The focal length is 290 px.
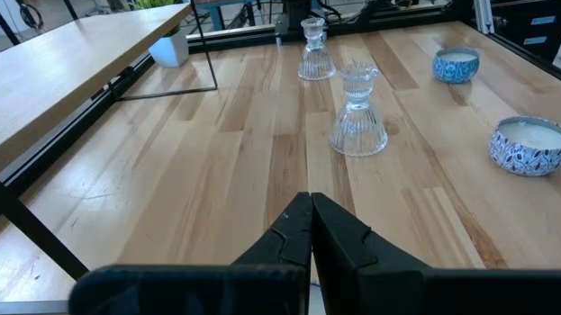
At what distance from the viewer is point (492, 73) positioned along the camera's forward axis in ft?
1.452

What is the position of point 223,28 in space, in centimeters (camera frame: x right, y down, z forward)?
(-33.0, -75.2, 170.4)

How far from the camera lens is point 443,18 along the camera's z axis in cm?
66.0

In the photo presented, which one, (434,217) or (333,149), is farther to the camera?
(333,149)

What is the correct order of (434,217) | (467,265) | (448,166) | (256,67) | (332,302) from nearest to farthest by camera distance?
(332,302), (467,265), (434,217), (448,166), (256,67)

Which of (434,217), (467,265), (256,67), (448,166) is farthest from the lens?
(256,67)

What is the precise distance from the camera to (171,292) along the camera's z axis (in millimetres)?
35

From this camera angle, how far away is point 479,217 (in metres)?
0.248

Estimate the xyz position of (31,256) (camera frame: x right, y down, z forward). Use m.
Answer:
(-0.246, 0.098, 0.287)

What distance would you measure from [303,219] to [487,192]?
26.6 cm

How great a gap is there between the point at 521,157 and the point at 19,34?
4.414 m

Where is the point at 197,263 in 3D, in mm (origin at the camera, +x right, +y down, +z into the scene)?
(-73, 93, 255)

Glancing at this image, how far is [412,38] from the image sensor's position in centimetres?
61.0

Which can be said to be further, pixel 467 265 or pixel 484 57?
pixel 484 57

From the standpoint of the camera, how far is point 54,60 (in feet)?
0.958

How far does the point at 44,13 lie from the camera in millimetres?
3428

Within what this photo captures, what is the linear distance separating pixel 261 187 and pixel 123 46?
0.203 meters

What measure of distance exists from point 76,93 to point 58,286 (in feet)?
0.562

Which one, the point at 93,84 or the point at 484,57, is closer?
the point at 93,84

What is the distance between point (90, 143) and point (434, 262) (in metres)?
0.484

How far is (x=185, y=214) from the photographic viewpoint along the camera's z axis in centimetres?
30.3

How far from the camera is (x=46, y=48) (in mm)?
341

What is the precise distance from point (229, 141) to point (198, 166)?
5.6cm
